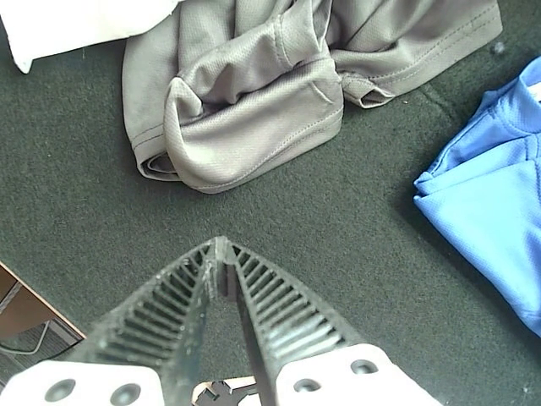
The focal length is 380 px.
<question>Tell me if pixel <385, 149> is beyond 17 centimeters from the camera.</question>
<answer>Yes.</answer>
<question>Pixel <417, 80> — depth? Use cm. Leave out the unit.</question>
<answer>23.7</answer>
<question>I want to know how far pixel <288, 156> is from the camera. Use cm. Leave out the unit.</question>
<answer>25.0</answer>
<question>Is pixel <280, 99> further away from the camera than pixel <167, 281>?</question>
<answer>Yes.</answer>
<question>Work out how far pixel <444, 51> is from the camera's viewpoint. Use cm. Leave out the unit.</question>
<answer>23.2</answer>
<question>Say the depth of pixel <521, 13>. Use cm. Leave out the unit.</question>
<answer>22.6</answer>
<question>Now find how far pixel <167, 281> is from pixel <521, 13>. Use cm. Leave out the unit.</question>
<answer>25.3</answer>
